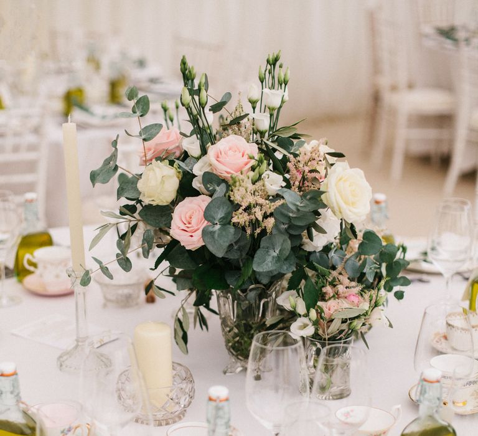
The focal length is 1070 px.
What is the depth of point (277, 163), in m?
1.559
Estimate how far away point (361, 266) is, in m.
1.593
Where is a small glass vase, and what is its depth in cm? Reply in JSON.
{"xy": [244, 320], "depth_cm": 161.1}
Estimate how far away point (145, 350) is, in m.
1.542
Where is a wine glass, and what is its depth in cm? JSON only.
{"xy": [447, 350], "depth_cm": 165.0}
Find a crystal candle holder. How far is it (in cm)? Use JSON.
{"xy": [170, 398], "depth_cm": 152.7}
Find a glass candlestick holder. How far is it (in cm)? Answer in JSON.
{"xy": [81, 332], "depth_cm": 168.2}
